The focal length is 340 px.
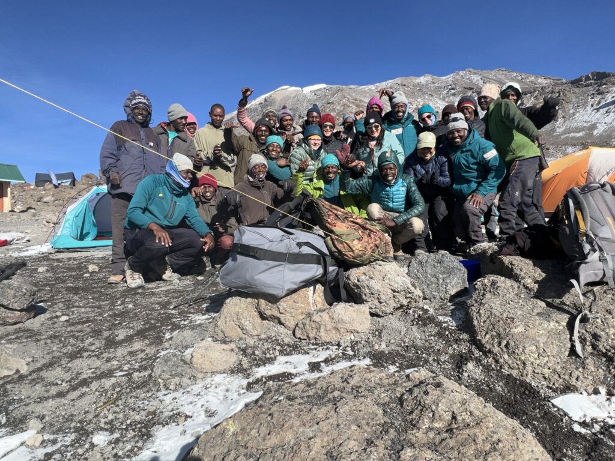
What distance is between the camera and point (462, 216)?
528cm

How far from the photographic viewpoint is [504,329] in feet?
9.36

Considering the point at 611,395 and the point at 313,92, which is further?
the point at 313,92

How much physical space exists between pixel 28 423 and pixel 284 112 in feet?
21.8

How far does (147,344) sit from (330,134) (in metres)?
4.99

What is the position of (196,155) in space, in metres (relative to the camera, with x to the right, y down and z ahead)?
(-2.11, -1.44, 6.54)

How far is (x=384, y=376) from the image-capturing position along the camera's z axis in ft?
7.82

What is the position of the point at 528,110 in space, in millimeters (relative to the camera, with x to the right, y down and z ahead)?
(3789, -2052, 5879)

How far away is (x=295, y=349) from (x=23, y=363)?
252cm

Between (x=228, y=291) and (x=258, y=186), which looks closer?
(x=228, y=291)

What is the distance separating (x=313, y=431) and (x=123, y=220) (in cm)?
559

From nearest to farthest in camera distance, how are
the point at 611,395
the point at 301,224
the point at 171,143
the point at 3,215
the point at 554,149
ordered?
the point at 611,395
the point at 301,224
the point at 171,143
the point at 3,215
the point at 554,149

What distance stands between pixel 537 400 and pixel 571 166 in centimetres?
847

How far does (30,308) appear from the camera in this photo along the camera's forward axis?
430 centimetres

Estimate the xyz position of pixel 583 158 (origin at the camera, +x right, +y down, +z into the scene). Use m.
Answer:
(6.96, -1.81, 8.66)

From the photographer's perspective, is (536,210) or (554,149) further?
(554,149)

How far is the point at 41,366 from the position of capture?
3.23m

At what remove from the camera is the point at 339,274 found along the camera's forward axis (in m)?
3.85

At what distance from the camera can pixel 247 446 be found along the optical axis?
173 centimetres

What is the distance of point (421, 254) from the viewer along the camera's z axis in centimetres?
427

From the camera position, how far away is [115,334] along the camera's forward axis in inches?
152

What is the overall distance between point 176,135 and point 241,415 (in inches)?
234

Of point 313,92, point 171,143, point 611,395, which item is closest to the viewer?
point 611,395
